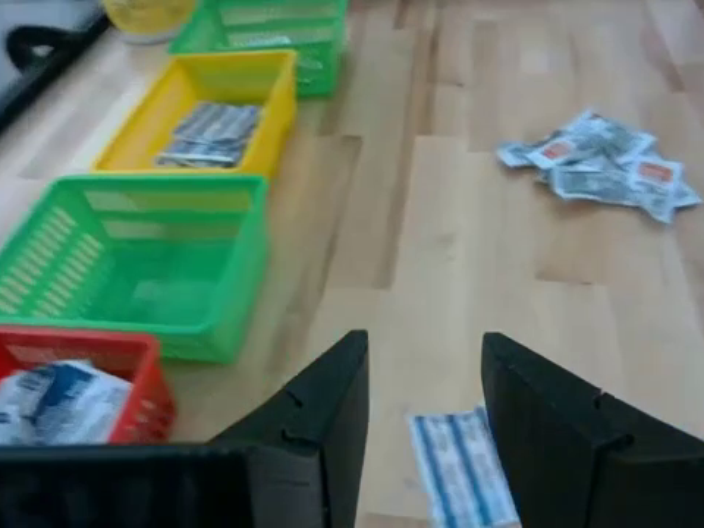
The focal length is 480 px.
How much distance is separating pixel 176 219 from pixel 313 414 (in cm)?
29.3

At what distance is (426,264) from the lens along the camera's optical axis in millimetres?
307

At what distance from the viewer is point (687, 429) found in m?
0.218

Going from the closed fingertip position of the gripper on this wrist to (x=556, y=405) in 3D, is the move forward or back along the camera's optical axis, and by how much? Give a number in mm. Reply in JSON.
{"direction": "back", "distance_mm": 40}

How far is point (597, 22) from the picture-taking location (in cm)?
46.2

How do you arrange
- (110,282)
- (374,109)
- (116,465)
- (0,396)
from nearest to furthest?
(116,465), (0,396), (110,282), (374,109)

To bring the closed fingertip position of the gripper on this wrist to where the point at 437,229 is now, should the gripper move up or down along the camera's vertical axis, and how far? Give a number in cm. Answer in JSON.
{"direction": "up", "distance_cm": 4.4}

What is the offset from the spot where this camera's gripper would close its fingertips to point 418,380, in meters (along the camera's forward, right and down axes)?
(0.149, 0.019, 0.044)

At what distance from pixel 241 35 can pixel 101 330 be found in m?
0.376

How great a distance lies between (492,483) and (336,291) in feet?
0.471

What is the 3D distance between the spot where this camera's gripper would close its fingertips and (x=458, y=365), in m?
0.160

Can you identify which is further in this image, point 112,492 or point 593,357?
point 593,357

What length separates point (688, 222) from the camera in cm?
29.3

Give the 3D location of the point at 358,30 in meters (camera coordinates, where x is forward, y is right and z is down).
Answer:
(0.520, 0.008, -0.256)

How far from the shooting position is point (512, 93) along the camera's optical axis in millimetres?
409

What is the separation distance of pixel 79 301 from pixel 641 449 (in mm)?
349

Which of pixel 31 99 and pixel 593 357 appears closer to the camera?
pixel 593 357

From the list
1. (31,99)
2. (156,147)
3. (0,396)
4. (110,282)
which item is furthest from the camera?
(31,99)

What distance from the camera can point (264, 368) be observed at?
278 mm

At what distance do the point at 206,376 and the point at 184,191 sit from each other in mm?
119

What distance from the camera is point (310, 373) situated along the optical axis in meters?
0.082

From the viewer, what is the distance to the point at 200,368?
284mm

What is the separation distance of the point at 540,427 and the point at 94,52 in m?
0.660

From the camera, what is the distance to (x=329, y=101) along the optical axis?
17.33 inches

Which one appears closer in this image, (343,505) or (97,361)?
(343,505)

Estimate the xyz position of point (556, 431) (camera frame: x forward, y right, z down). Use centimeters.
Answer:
(6.7, 3.0, 2.5)

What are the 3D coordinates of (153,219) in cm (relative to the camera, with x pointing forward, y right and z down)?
(33.5, -13.6, -3.1)
